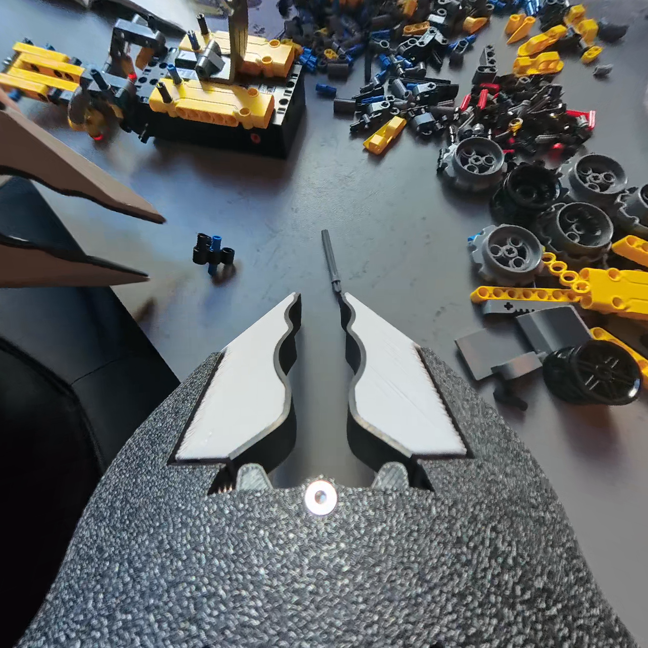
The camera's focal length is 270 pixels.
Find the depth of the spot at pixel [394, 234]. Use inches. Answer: 6.8 in.
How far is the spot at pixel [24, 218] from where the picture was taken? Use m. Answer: 0.276 m.
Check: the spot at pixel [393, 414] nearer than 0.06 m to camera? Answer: No.
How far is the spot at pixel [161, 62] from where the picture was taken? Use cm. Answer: 18.5 cm.
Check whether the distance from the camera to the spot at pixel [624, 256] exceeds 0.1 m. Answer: Yes.
